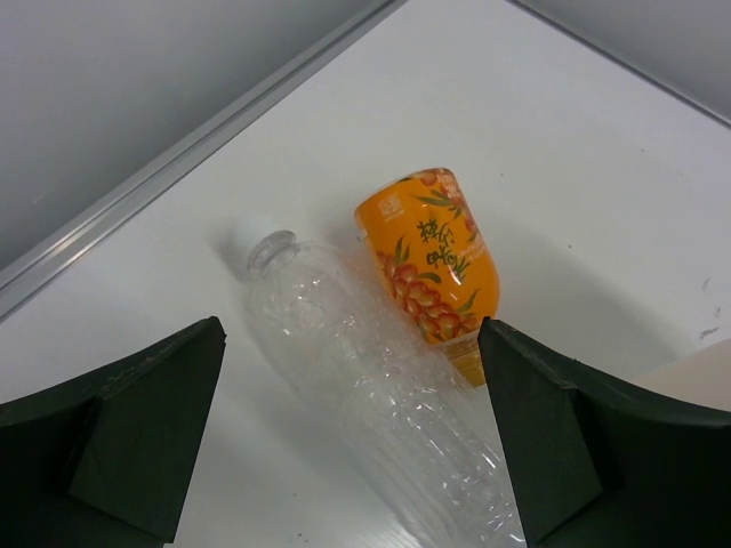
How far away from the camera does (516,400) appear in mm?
116

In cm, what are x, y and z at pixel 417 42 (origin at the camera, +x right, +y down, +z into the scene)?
(4.3, -20.8, 39.9)

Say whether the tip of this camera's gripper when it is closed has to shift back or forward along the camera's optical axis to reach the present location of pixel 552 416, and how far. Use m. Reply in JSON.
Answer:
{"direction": "back", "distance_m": 0.055}

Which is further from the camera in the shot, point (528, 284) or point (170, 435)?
point (528, 284)

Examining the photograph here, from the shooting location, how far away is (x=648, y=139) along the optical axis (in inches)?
15.14

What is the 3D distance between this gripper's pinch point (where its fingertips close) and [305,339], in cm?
7.2

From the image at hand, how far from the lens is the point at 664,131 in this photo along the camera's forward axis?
392 millimetres

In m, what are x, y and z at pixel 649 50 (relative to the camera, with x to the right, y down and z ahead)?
(0.283, -0.226, 0.448)

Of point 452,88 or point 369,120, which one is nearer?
point 369,120

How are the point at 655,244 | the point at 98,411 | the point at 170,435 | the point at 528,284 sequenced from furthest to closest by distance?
1. the point at 655,244
2. the point at 528,284
3. the point at 170,435
4. the point at 98,411

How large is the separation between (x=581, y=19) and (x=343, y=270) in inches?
16.79

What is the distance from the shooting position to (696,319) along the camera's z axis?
0.310 metres

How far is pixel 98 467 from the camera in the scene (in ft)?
0.270

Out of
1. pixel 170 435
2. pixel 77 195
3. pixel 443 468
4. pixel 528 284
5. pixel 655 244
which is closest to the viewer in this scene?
pixel 170 435

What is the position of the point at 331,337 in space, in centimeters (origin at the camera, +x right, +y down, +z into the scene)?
(-1.8, 3.0, 21.2)

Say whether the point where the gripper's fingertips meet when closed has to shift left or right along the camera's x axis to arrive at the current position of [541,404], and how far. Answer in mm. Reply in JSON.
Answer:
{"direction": "right", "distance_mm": 45}

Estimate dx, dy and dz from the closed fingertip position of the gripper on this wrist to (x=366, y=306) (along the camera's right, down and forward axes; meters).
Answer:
(0.005, -0.003, 0.068)

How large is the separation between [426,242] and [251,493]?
0.512 ft

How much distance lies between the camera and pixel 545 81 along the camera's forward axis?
399 mm

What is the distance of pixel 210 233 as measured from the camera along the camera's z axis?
288 mm

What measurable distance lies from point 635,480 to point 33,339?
0.289 m

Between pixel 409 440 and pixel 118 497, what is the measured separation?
0.421 feet

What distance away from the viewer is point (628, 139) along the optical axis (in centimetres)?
38.1

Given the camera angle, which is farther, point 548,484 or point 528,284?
point 528,284

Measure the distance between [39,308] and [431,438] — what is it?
230 mm

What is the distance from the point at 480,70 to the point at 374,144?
13.7 cm

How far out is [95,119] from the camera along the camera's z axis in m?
0.345
